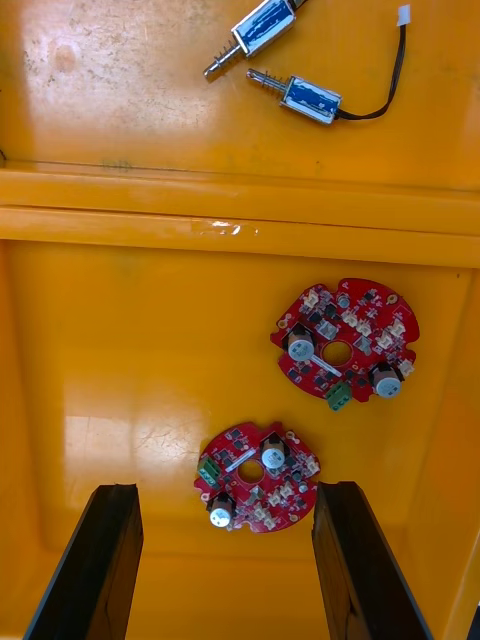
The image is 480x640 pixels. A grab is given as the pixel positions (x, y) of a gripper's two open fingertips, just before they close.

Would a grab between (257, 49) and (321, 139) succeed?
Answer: No

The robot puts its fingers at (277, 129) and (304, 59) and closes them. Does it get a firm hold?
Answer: Yes

